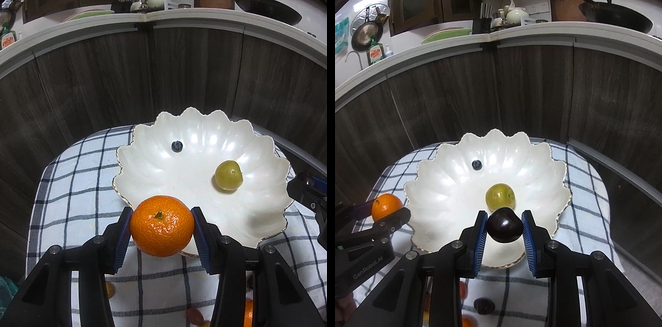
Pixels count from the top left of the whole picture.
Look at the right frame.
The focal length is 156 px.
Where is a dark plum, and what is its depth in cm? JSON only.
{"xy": [504, 228], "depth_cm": 10.3}
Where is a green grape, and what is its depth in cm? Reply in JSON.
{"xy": [500, 196], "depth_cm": 23.6}
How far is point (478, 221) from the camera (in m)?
0.10
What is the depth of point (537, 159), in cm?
29.8
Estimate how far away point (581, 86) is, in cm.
35.6
